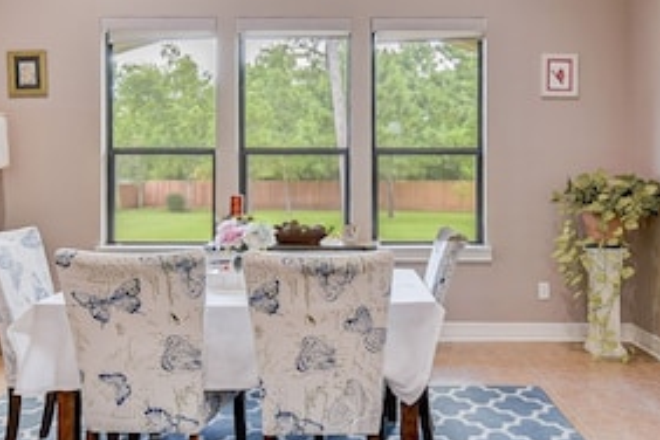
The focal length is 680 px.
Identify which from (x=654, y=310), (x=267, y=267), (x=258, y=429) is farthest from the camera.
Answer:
(x=654, y=310)

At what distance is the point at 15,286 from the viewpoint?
2.90 m

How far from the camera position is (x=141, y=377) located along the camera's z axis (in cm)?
240

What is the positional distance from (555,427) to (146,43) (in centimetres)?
379

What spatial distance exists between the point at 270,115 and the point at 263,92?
18 centimetres

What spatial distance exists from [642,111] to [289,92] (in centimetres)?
254

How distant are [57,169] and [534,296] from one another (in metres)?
3.61

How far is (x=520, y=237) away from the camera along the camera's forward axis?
4.94m

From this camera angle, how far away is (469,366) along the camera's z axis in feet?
14.4

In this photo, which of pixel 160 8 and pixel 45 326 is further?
pixel 160 8

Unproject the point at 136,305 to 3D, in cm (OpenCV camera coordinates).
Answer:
(-64, 27, 231)

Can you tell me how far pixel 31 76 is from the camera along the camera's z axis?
195 inches

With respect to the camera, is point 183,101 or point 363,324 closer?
point 363,324

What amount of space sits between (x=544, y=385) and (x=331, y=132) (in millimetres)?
2280

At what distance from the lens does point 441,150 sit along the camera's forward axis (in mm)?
5011

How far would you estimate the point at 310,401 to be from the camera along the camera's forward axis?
2398 mm

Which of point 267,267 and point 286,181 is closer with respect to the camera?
point 267,267

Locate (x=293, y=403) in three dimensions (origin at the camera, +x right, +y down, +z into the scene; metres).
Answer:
(-0.12, 0.62, 2.40)

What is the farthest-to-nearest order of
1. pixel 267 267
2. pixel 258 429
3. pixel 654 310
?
1. pixel 654 310
2. pixel 258 429
3. pixel 267 267

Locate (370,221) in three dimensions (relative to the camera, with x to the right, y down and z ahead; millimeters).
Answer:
(313, -10, 5048)

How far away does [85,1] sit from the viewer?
4926 mm

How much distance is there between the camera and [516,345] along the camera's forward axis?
4.88m

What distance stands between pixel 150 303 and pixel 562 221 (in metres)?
3.48
